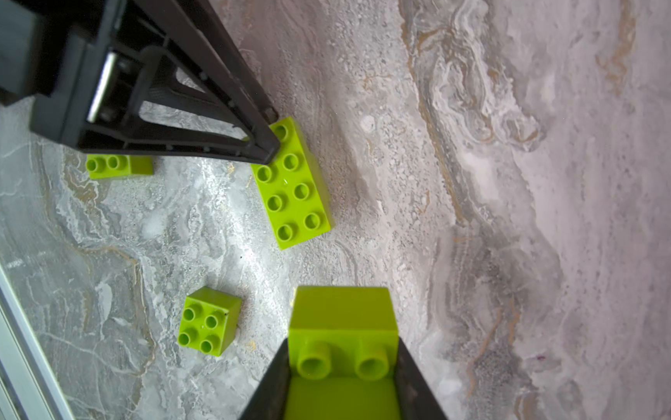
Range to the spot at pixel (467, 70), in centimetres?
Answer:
16.8 cm
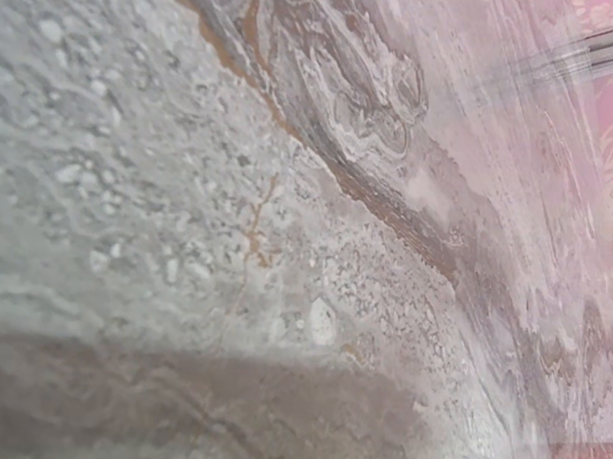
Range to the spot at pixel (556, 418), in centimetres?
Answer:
30.6 cm
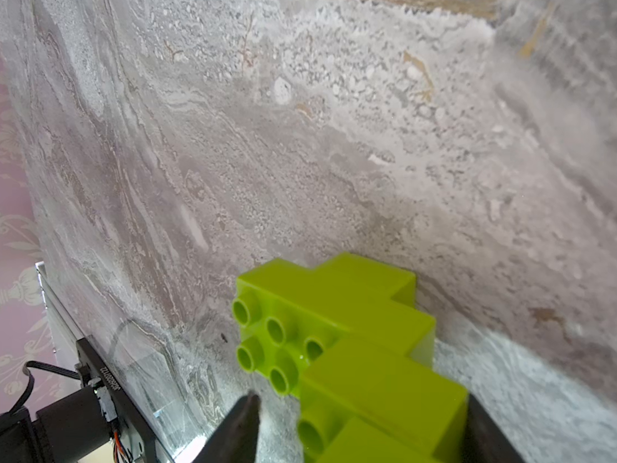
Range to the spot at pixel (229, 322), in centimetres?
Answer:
23.3 cm
